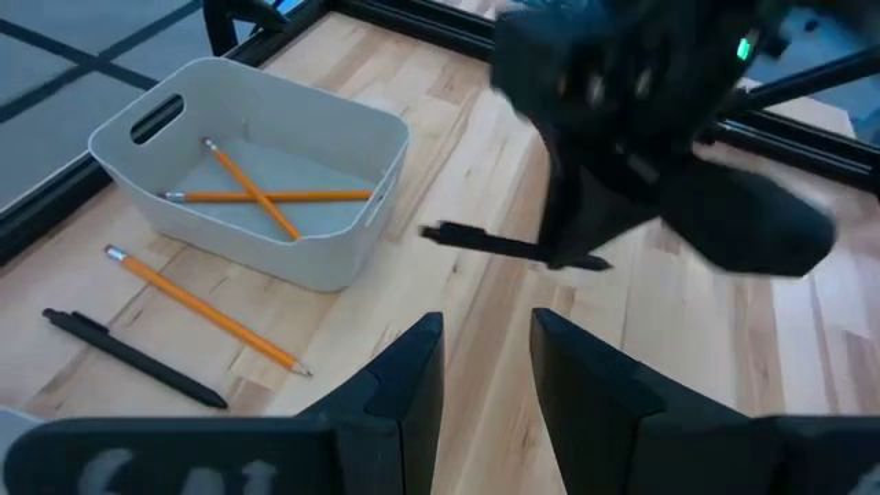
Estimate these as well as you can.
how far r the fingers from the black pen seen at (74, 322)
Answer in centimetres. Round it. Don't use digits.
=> Thirty-two centimetres
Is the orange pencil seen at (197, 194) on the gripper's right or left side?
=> Left
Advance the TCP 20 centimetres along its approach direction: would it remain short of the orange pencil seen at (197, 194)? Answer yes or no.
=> Yes
